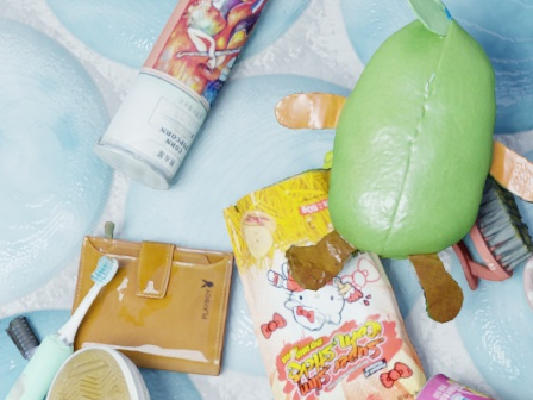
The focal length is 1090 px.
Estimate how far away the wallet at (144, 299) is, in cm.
91.9
